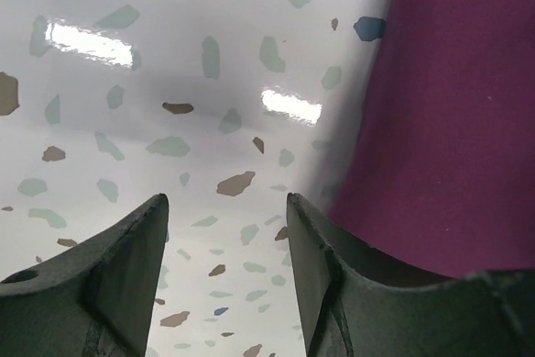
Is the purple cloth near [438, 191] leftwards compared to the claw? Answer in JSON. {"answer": false}
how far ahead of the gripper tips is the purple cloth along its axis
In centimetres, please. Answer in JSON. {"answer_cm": 1.2}
